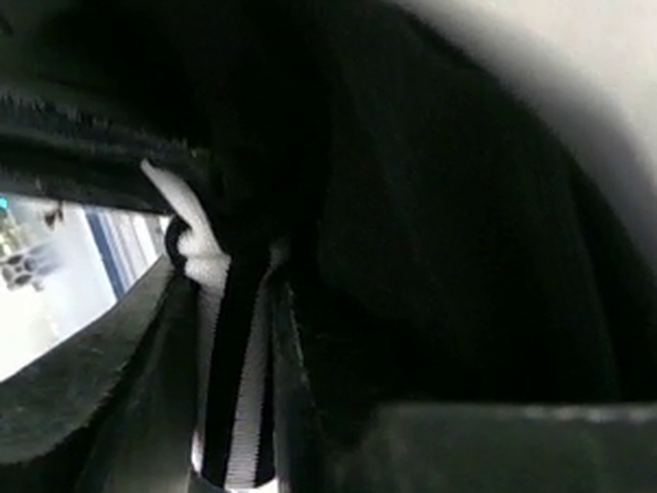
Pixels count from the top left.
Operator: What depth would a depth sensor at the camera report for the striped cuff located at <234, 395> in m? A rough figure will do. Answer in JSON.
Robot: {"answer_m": 0.13}
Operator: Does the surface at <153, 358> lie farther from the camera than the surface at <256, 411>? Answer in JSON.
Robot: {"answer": false}
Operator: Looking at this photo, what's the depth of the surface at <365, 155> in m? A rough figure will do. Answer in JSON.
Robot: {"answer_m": 0.10}
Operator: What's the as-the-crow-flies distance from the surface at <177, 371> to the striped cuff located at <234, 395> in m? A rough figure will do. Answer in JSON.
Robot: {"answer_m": 0.03}
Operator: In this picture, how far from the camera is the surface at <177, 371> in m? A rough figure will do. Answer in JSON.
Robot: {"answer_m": 0.11}
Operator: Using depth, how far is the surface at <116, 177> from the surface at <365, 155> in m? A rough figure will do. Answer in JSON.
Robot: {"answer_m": 0.03}
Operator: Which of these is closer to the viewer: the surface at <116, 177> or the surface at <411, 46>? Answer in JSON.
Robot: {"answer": "surface at <411, 46>"}
